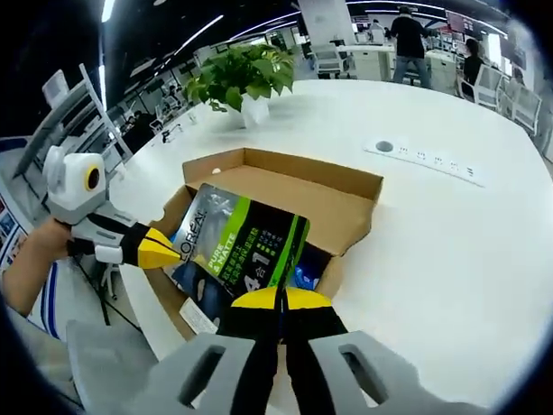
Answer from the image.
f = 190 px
camera to the open cardboard shoe box at [290, 194] distance pls
Answer in m. Round it. Format: JSON
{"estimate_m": 0.29}
How far from the camera would you say the socket strip at [434, 162] is, in m? Round it. Format: JSON
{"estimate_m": 0.28}
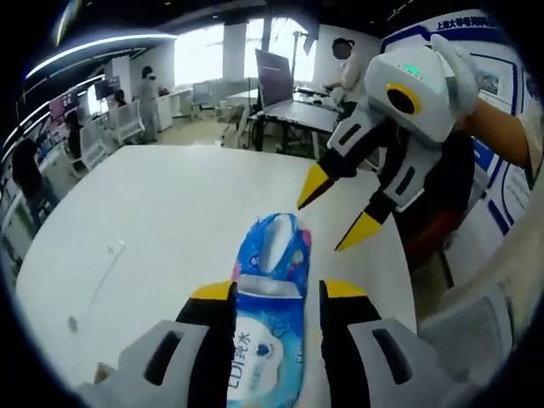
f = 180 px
camera to the white table at [153, 212] distance pls
Answer in m. Round it. Format: JSON
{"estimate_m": 0.34}
How far from the camera would you say the surface at [171, 161] is, in m? Round it. Format: JSON
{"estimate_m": 0.51}
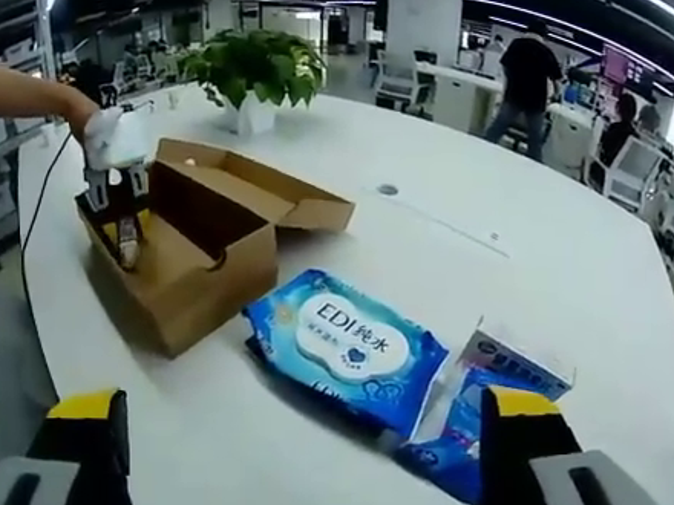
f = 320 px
camera to the round table at [549, 244] distance pls
Answer in m. Round it. Format: JSON
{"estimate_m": 0.50}
How far from the camera would you say the potted plant at [251, 68] is, in m? Round it. Format: JSON
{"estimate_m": 0.66}
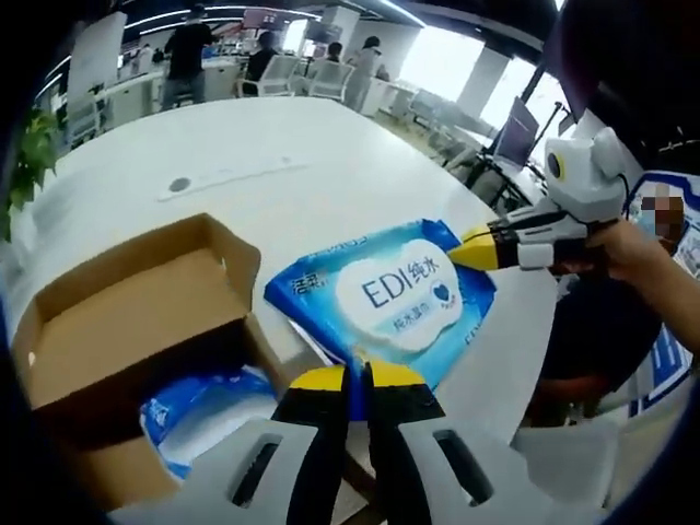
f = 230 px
camera to the surface at [476, 314] distance pls
Answer in m. Round it. Format: JSON
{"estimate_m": 0.17}
How far from the camera would you say the white table at [272, 165] is, in m? Round it. Format: JSON
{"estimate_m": 0.39}
